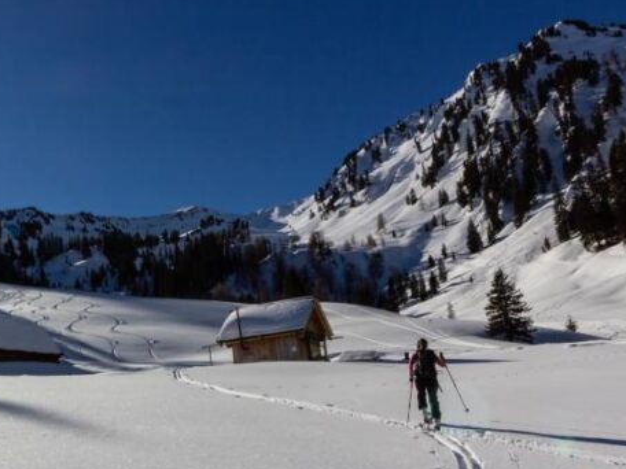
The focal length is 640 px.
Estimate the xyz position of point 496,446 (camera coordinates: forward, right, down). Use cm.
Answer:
(1117, 281, 341)

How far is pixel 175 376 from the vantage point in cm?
3088

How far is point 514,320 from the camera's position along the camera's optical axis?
74.8 m

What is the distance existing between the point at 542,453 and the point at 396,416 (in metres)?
5.13

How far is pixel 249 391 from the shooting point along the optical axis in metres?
21.9

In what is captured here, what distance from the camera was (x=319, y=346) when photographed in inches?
2009

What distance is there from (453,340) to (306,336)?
82.9 feet

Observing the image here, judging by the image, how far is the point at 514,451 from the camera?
10.6m

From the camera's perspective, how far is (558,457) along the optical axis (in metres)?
10.1

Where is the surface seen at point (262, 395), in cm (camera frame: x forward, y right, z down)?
(1999, -164, 500)

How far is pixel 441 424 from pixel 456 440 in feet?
6.66

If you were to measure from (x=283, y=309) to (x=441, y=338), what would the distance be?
28.3m

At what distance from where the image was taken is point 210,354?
2258 inches

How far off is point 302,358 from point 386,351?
12370 millimetres

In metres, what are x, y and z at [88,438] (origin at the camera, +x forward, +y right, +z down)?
(9.40, -3.45, 3.15)

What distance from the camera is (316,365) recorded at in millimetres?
37098

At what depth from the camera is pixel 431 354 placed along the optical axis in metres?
14.7
